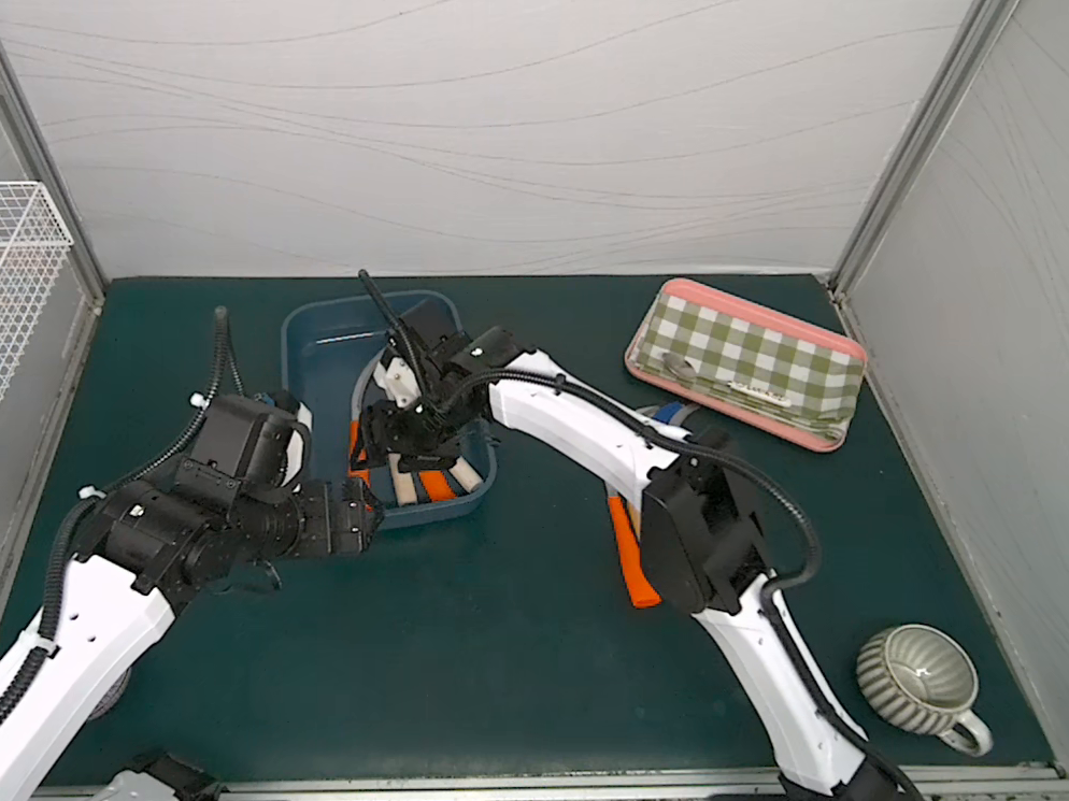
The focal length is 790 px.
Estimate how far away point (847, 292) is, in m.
1.267
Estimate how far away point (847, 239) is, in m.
1.226
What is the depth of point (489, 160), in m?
1.104
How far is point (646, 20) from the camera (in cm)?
95.4
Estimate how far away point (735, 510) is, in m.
0.617
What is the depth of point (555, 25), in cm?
95.1
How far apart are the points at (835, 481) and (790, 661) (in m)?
0.464
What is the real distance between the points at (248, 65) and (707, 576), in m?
0.794
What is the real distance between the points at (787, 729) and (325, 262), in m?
0.883
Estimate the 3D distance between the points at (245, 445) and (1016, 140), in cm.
93.8
